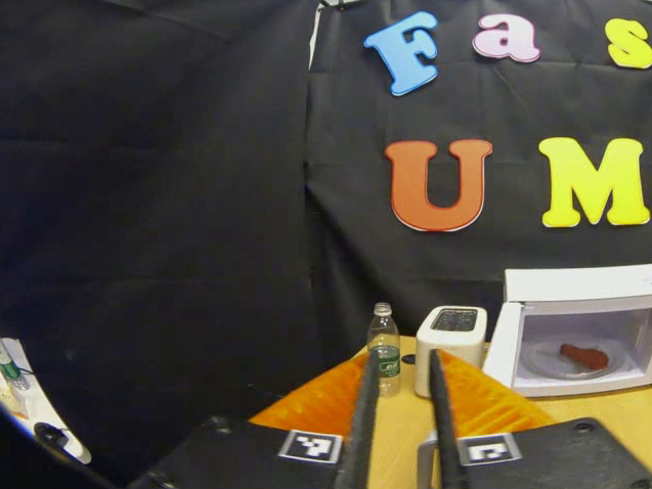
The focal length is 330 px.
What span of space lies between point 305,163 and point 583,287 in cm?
83.5

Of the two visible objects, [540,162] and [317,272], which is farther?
[317,272]

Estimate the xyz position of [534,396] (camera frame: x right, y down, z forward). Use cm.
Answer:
(33.9, 32.7, 43.9)

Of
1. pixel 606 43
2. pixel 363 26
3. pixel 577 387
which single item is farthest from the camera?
pixel 363 26

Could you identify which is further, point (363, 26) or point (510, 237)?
point (363, 26)

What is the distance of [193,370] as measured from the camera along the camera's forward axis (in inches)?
29.80

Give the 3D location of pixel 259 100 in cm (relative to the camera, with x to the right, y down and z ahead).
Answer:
(-20.6, -43.4, 81.5)

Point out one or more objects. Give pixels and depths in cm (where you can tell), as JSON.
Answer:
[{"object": "white door handle", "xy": [426, 467]}, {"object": "toaster", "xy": [450, 325], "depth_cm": 54.1}, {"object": "white microwave", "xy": [614, 313]}, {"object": "water bottle", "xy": [384, 340]}]

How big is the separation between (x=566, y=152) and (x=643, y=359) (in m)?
0.658

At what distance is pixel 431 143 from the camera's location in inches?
33.52

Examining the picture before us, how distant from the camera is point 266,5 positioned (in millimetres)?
748

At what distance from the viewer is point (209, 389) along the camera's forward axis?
30.77 inches

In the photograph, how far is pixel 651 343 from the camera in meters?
0.323

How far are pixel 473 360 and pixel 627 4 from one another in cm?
140.8

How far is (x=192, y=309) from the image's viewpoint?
758 millimetres

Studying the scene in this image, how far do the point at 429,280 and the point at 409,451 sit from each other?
0.572m

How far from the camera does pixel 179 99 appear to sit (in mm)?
667

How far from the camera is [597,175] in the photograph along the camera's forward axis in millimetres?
644
